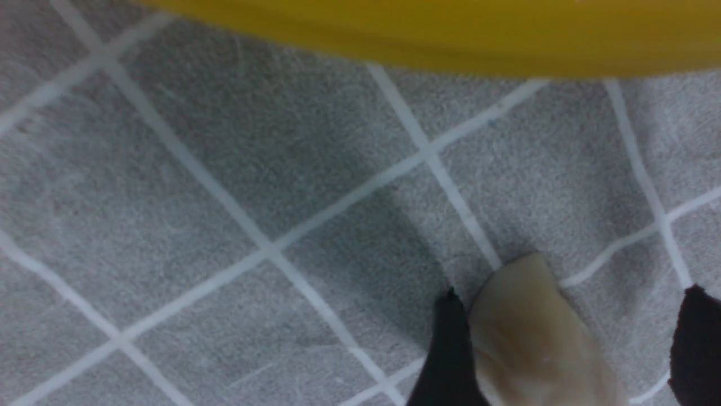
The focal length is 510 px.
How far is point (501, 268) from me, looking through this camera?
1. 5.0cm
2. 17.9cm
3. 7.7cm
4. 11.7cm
4
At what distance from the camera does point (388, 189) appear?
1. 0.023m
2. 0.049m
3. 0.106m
3
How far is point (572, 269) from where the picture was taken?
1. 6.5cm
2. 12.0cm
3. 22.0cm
2
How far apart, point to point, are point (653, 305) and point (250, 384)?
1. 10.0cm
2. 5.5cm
1
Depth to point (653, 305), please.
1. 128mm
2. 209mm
1
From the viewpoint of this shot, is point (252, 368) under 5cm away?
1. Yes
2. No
2
